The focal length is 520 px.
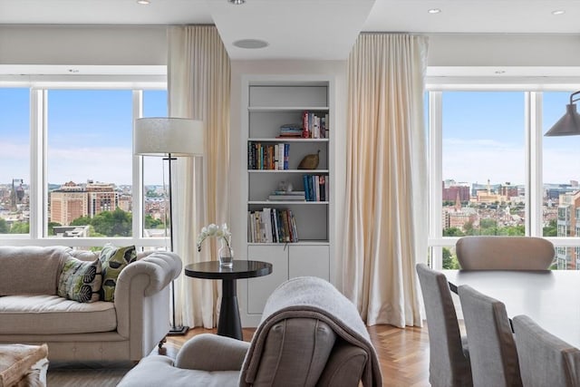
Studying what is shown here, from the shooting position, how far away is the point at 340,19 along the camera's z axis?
3684 millimetres

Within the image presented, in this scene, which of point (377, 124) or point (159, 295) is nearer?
point (159, 295)

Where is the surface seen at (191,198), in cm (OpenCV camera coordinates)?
(-92, 4, 481)

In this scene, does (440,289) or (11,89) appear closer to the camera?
(440,289)

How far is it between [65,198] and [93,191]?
0.97ft

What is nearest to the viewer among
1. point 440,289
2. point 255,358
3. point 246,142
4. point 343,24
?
point 255,358

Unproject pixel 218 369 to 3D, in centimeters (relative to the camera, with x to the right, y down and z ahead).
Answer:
(-32, 80, 234)

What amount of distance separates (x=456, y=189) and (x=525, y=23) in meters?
1.74

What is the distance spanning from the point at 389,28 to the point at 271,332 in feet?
13.0

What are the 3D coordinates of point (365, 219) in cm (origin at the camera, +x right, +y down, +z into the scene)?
(72, 25, 490)

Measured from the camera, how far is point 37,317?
350 cm

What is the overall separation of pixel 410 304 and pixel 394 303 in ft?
0.53

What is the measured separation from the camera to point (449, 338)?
7.57 feet

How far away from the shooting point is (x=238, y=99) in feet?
15.6

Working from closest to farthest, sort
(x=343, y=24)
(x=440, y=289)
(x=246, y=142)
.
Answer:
(x=440, y=289) < (x=343, y=24) < (x=246, y=142)

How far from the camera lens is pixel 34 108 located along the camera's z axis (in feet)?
17.3

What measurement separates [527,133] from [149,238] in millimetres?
4105

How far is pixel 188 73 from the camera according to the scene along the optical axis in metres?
4.82

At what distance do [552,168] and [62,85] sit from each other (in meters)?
5.18

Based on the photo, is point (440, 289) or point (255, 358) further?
point (440, 289)

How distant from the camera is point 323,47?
4387mm

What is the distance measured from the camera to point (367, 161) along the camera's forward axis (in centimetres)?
492

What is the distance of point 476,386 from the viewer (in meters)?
2.02
